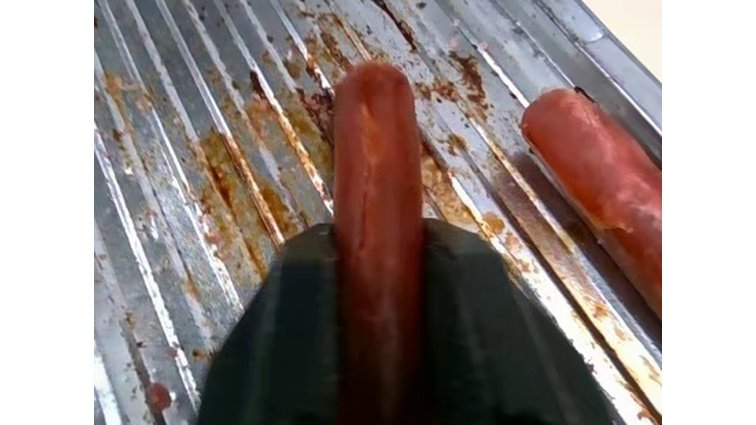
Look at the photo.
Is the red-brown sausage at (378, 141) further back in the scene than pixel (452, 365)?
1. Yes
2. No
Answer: 1
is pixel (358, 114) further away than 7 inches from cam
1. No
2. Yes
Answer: 1
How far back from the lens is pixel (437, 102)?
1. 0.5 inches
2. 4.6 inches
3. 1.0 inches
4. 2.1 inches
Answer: 2
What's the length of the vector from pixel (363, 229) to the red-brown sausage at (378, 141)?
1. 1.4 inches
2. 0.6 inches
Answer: 2
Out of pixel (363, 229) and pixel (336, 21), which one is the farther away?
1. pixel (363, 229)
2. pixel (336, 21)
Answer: 2
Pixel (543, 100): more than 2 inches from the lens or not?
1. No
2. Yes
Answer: 2
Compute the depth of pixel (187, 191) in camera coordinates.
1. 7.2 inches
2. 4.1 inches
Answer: 2
